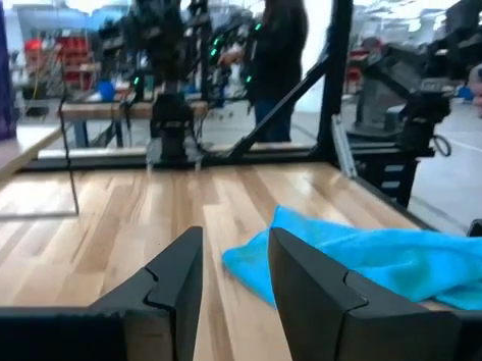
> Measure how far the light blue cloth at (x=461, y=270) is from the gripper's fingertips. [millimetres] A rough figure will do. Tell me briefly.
Around 360 mm to the light blue cloth.
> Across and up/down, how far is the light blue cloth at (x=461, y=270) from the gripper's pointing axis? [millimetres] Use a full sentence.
It's 257 mm to the right and 149 mm down in the gripper's frame.
